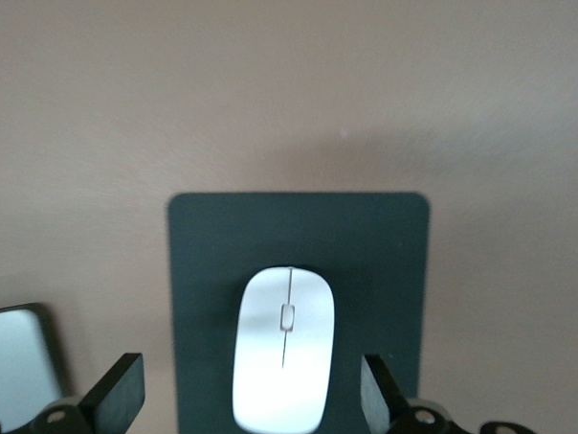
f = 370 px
Aligning the fingers with the mouse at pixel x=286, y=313, as seen in the wrist camera, takes a vertical move of 0.01 meters up.
With the gripper as reference, the mouse sits to the right.
The axial distance from the jaws to the mouse is 0.05 meters.
